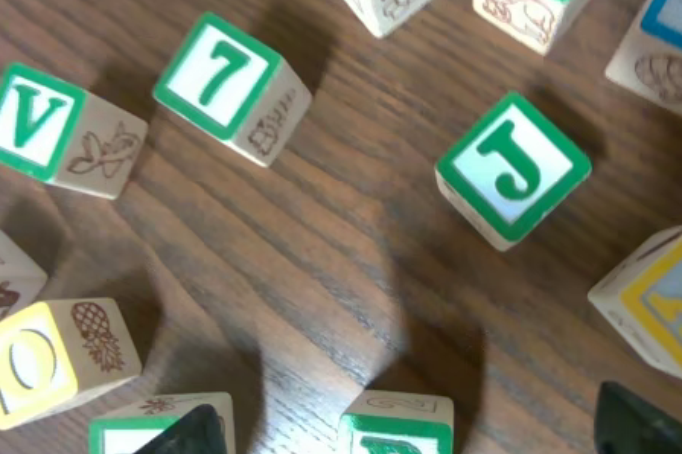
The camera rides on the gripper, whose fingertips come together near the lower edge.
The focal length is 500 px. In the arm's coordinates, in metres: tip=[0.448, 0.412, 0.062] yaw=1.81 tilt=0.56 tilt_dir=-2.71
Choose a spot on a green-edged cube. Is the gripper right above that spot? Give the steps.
Green-edged cube: pixel (515, 166)
Where the gripper would land: (411, 404)
Gap right in the image: about 0.028 m
Gap up in the image: about 0.063 m
Image right, in the arm's axes = (cos(yaw), sin(yaw)) = (cos(1.81), sin(1.81)) = (-0.237, 0.972)
Image up, in the arm's axes = (-sin(yaw), cos(yaw)) = (-0.972, -0.237)
Move = gap right * image right + gap up * image up = 0.028 * (-0.237, 0.972) + 0.063 * (-0.972, -0.237) = (-0.068, 0.012) m
New position = tip + move = (0.448, 0.412) + (-0.068, 0.012) = (0.380, 0.424) m
Length of the move = sqrt((-0.068)^2 + 0.012^2) = 0.069 m
Lined up (within 0.02 m)? 0.069 >= 0.02, so no
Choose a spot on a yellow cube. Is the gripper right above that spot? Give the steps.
Yellow cube: pixel (55, 354)
Where the gripper would land: (411, 404)
Gap right in the image: about -0.104 m
Gap up in the image: about 0.013 m
Image right, in the arm's axes = (cos(yaw), sin(yaw)) = (cos(1.81), sin(1.81)) = (-0.237, 0.972)
Image up, in the arm's axes = (-sin(yaw), cos(yaw)) = (-0.972, -0.237)
Move = gap right * image right + gap up * image up = -0.104 * (-0.237, 0.972) + 0.013 * (-0.972, -0.237) = (0.012, -0.104) m
New position = tip + move = (0.448, 0.412) + (0.012, -0.104) = (0.460, 0.308) m
Length of the move = sqrt(0.012^2 + (-0.104)^2) = 0.105 m
Lined up (within 0.02 m)? 0.105 >= 0.02, so no
